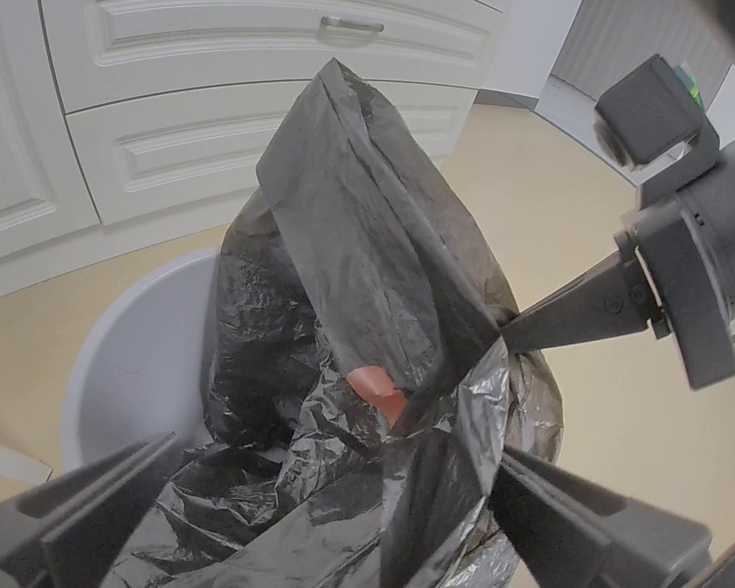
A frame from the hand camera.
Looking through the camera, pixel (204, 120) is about 36.9 cm away.
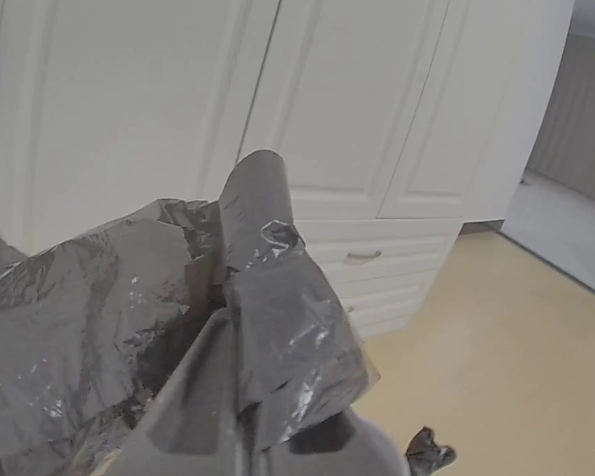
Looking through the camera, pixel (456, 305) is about 154.9 cm away.
